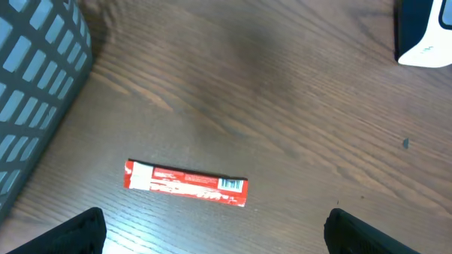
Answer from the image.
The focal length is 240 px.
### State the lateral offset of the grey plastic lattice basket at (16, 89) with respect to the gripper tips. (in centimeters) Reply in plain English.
Centering the tool tip on the grey plastic lattice basket at (16, 89) calls for a sideways translation of 16.1 centimetres to the left.

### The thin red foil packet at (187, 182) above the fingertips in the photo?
Yes.

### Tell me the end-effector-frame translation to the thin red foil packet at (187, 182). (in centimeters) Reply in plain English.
In gripper coordinates, the offset from the fingertips to the thin red foil packet at (187, 182) is 3.4 centimetres to the left, 12.1 centimetres down and 18.6 centimetres forward.

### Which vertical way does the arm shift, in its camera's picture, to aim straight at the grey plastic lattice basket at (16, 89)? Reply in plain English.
To point right at the grey plastic lattice basket at (16, 89), the image-frame shift for the gripper is up.

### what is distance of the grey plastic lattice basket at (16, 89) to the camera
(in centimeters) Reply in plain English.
The grey plastic lattice basket at (16, 89) has a depth from the camera of 19.8 centimetres.

